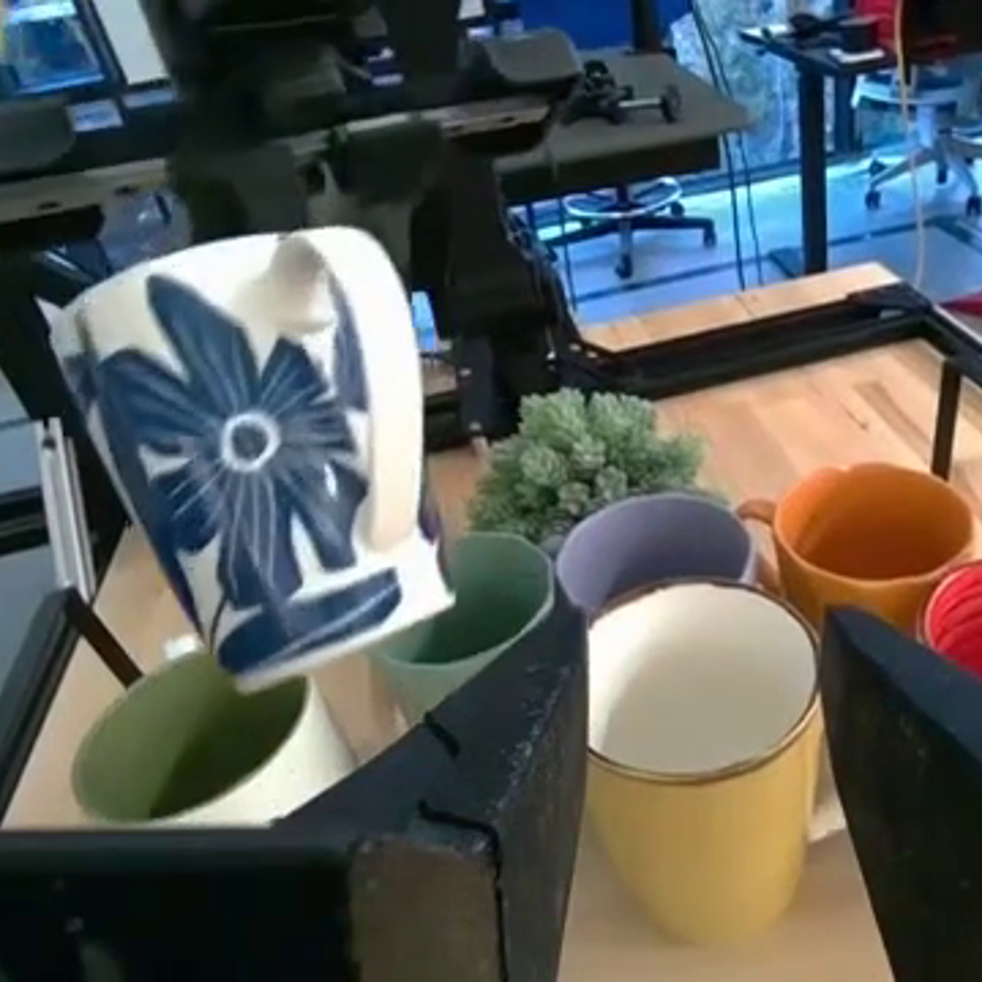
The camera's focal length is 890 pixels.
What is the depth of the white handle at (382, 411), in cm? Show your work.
Actual span ≈ 6.1 cm
Edge pixels: (320, 229), (417, 510)
Apparent span = √((417 − 320)² + (510 − 229)²) = 297 px
Depth = focal length × actual span / apparent span = 890 × 6.1 / 297 = 18.3 cm
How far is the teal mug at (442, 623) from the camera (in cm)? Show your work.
Actual span ≈ 8.8 cm
Edge pixels: (379, 674), (537, 549)
Apparent span = √((537 − 379)² + (674 − 549)²) = 201 px
Depth = focal length × actual span / apparent span = 890 × 8.8 / 201 = 39.0 cm
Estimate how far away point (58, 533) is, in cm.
66.3
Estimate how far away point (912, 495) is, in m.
0.41
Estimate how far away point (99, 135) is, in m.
0.23
